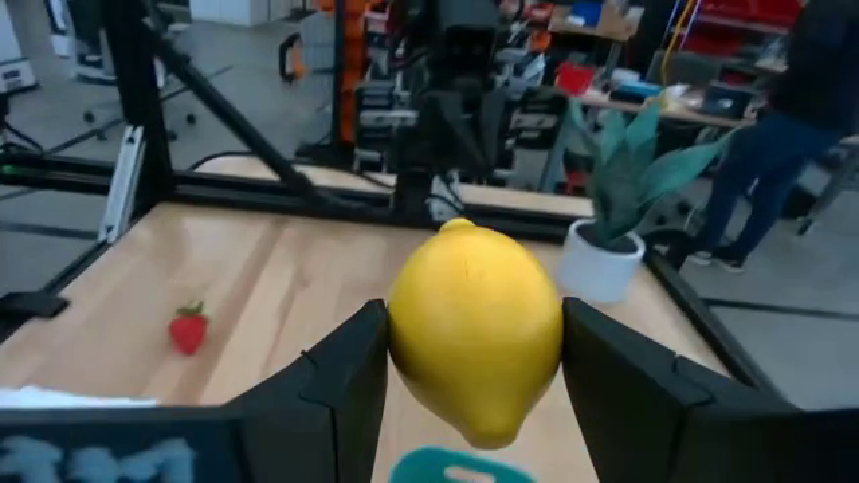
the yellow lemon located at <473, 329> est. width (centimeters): 4
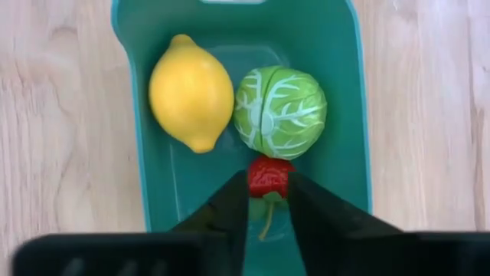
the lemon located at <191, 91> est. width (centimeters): 4
